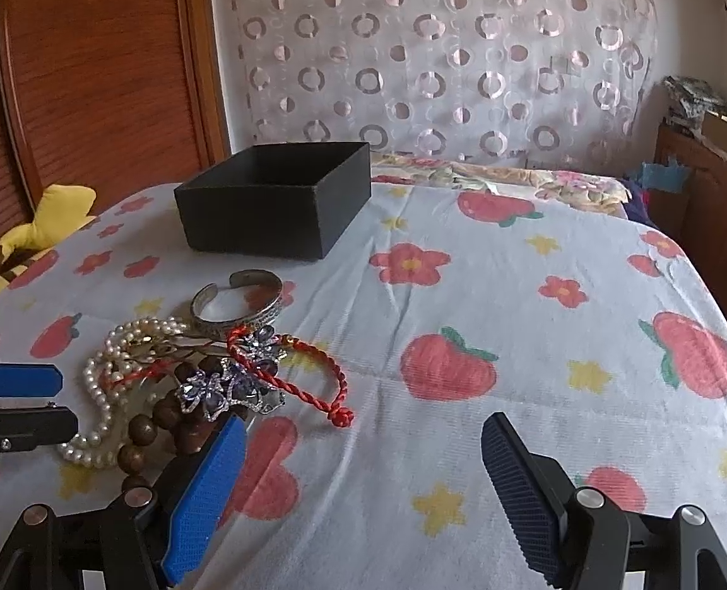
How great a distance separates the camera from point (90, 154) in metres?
0.809

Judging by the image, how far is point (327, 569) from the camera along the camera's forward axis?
0.112 m

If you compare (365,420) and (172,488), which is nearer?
(172,488)

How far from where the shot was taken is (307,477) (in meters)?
0.144

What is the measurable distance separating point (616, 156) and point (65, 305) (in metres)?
2.263

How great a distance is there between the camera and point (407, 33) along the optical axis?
5.434ft

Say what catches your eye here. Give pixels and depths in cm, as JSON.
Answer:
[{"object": "strawberry-print bedspread", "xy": [524, 286], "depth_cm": 24.4}]

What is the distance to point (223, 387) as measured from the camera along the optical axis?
150 millimetres

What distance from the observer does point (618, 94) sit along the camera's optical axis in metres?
1.481

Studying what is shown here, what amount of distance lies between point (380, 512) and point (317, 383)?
2.92 inches

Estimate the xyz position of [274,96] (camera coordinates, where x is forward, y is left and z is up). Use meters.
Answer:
(2.019, 0.512, 1.162)

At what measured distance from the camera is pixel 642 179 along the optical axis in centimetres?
133.2

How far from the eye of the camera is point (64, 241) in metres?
0.380

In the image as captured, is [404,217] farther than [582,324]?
Yes

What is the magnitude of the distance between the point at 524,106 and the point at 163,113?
5.458 feet

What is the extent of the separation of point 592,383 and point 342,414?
0.420 ft

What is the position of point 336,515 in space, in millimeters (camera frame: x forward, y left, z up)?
(130, 10, -83)

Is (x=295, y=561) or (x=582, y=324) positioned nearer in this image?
(x=295, y=561)
